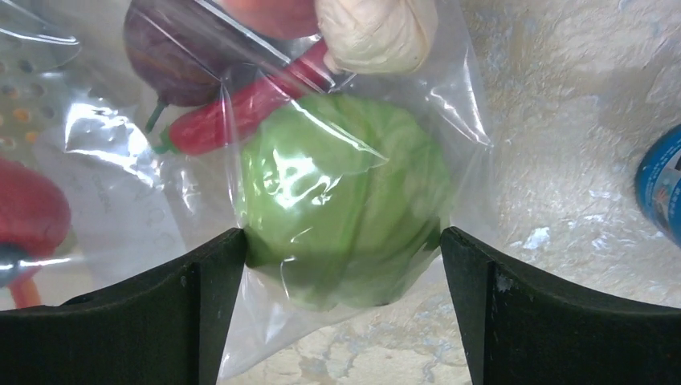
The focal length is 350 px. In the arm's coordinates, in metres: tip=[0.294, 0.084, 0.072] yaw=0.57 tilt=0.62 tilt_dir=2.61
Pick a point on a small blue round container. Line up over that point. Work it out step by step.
Small blue round container: at (658, 174)
Where the gripper would land: (343, 234)
Offset right in the image ≈ 0.127 m
Offset up in the image ≈ 0.024 m
Image right, in the arm's axes = (cos(yaw), sin(yaw)) = (cos(0.57), sin(0.57)) = (0.842, 0.540)
Image up, in the arm's axes = (-sin(yaw), cos(yaw)) = (-0.540, 0.842)
Move = offset right × image right + offset up × image up = 0.127 × (0.842, 0.540) + 0.024 × (-0.540, 0.842) = (0.094, 0.089) m
Goal = tip + move = (0.294, 0.084) + (0.094, 0.089) = (0.388, 0.173) m
Length of the move = √(0.094² + 0.089²) = 0.129 m
Lined up to begin with (within 0.02 m)? 0.129 ≥ 0.02, so no
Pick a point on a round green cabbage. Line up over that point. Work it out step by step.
Round green cabbage: at (344, 208)
Where the gripper would land: (343, 234)
Offset right in the image ≈ 0.005 m
Offset up in the image ≈ 0.017 m
Image right, in the arm's axes = (cos(yaw), sin(yaw)) = (cos(0.57), sin(0.57)) = (0.842, 0.540)
Image up, in the arm's axes = (-sin(yaw), cos(yaw)) = (-0.540, 0.842)
Move = offset right × image right + offset up × image up = 0.005 × (0.842, 0.540) + 0.017 × (-0.540, 0.842) = (-0.005, 0.017) m
Goal = tip + move = (0.294, 0.084) + (-0.005, 0.017) = (0.289, 0.101) m
Length of the move = √((-0.005)² + 0.017²) = 0.018 m
Lined up to begin with (within 0.02 m)? 0.018 < 0.02, so yes
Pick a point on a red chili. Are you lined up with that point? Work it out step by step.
Red chili: at (221, 123)
Where the gripper would land: (343, 234)
Offset right in the image ≈ -0.084 m
Offset up in the image ≈ 0.039 m
Image right, in the arm's axes = (cos(yaw), sin(yaw)) = (cos(0.57), sin(0.57)) = (0.842, 0.540)
Image up, in the arm's axes = (-sin(yaw), cos(yaw)) = (-0.540, 0.842)
Move = offset right × image right + offset up × image up = -0.084 × (0.842, 0.540) + 0.039 × (-0.540, 0.842) = (-0.092, -0.013) m
Goal = tip + move = (0.294, 0.084) + (-0.092, -0.013) = (0.202, 0.071) m
Length of the move = √((-0.092)² + (-0.013)²) = 0.093 m
Lined up (within 0.02 m)? 0.093 ≥ 0.02, so no
